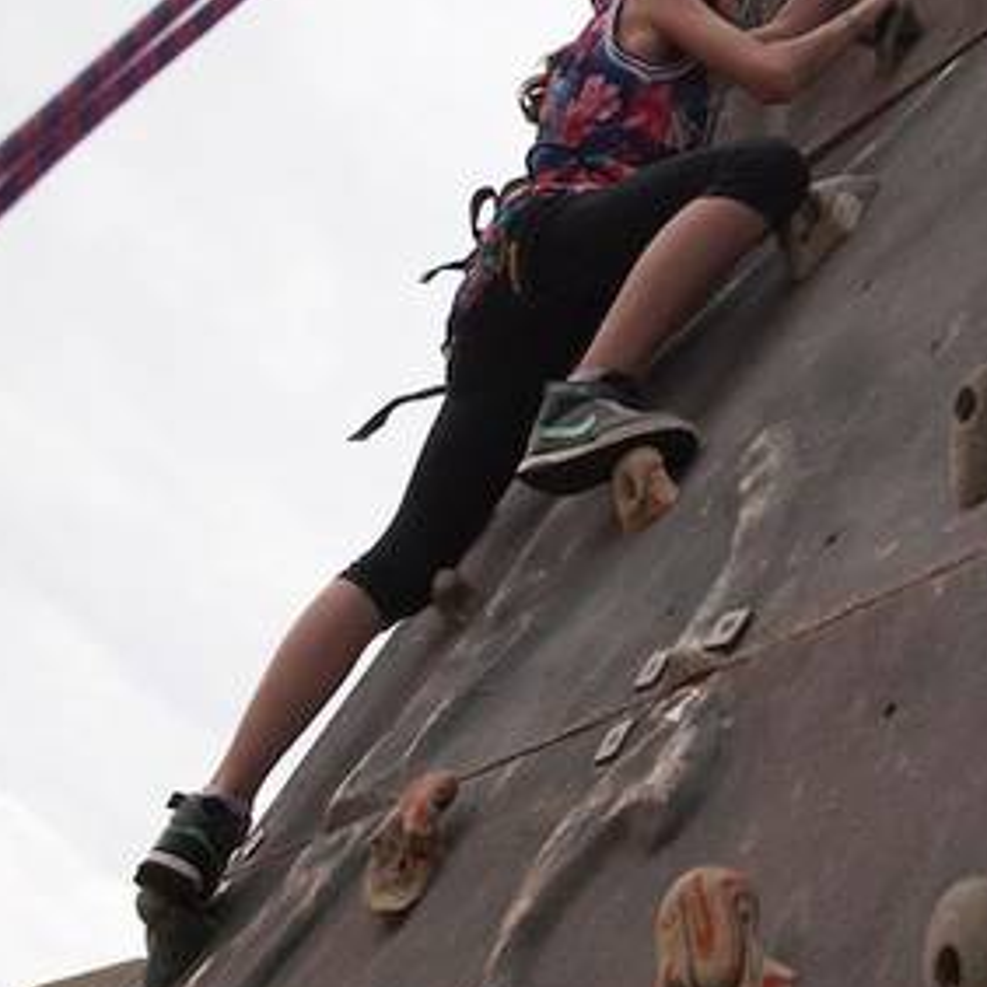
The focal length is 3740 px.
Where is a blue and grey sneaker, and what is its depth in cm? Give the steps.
Position in the image: (600, 435)
Edges: (526, 453), (691, 425)
Apparent size = √((691 - 526)² + (453 - 425)²) = 167 px
Real size ≈ 21.7 cm
Distance = focal length × real size / apparent size = 3740 × 21.7 / 167 = 486.0 cm
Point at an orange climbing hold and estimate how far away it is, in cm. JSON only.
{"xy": [715, 985], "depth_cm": 352.7}
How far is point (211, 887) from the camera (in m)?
5.11
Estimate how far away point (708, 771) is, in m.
3.96
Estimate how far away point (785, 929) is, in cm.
358.1
